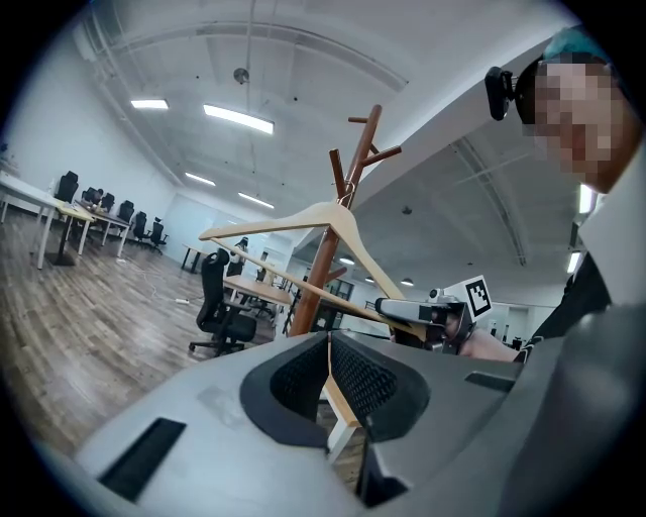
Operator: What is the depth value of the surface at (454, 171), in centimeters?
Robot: 175 cm or so.
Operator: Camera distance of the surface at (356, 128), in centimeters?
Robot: The surface at (356, 128) sits about 205 cm away.
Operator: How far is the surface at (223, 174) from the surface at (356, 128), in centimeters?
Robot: It's about 514 cm.
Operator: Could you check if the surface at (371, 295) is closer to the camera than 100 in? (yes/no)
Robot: No
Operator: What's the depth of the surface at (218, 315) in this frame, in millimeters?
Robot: Maybe 1224 mm.
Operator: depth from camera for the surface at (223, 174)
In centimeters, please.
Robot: About 466 cm from the camera.
